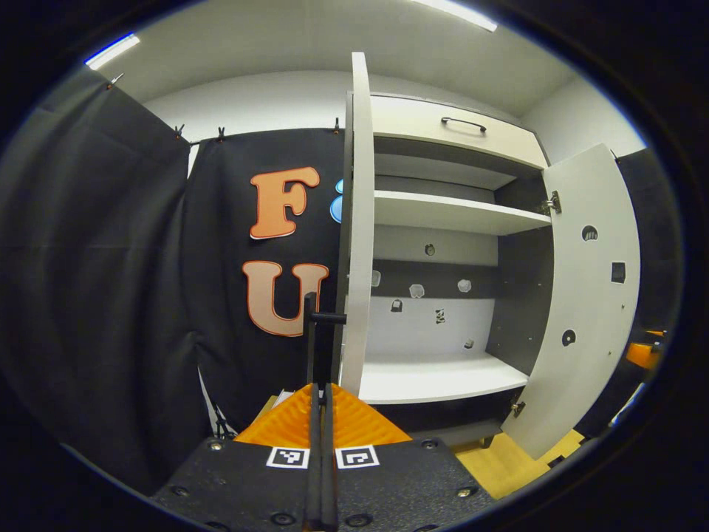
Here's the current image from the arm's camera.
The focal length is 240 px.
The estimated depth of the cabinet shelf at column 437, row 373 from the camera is 54 centimeters.
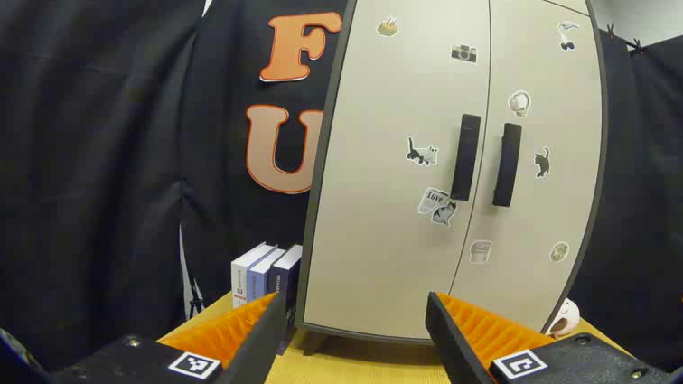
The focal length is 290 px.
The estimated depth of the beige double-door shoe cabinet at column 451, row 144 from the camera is 42 centimeters.
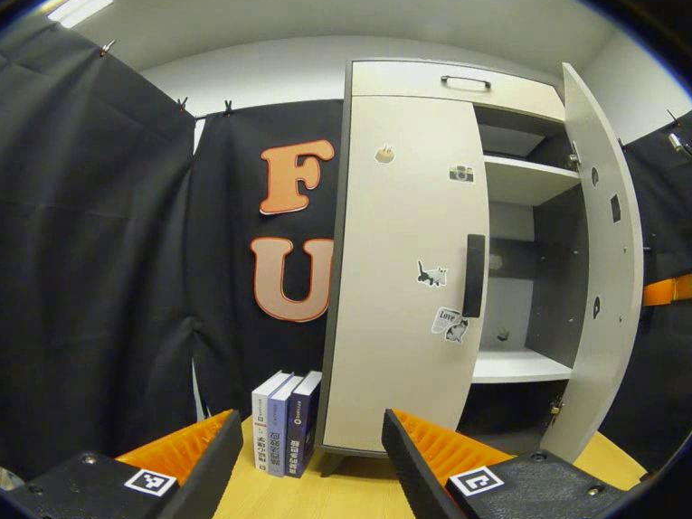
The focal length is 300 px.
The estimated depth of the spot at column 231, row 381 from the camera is 95 centimeters.
